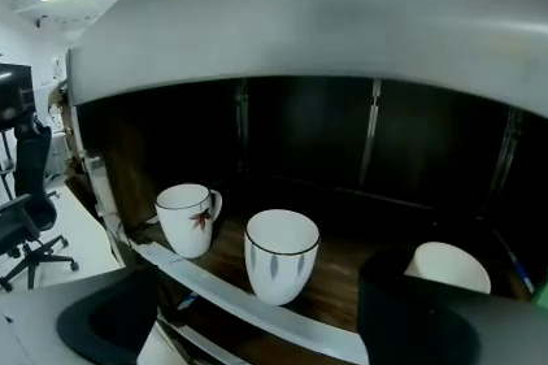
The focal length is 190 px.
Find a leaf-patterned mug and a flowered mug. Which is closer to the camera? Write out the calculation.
Leaf-patterned mug: pixel (281, 255), depth ≈ 16.8 cm
Flowered mug: pixel (187, 218), depth ≈ 23.8 cm
Compare the depths: 16.8 < 23.8
Closer: leaf-patterned mug
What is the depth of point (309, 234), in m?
0.204
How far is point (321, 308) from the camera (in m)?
0.200
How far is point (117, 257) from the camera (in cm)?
31.0
